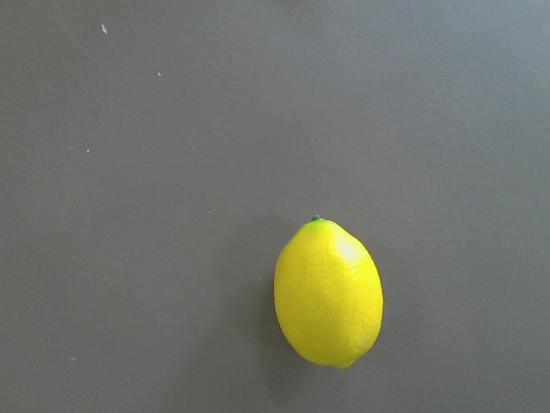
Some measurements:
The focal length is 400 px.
what depth is point (347, 317) at -> Its depth is about 227 mm.
the camera and point (119, 63) less than 600 mm apart? Yes or no? -> yes
Depth estimate for point (243, 284), please. -> 281 mm.
I'd like the distance from the camera to point (16, 341). -> Approximately 256 mm.
How far is point (407, 200) from point (347, 317)? -> approx 120 mm
What's the distance to point (544, 382) from the camera position? -> Somewhere near 304 mm.
Point (407, 200) — depth? -> The camera is 306 mm from point (407, 200).
What's the distance from my viewpoint to point (100, 114)? -> Approximately 281 mm.
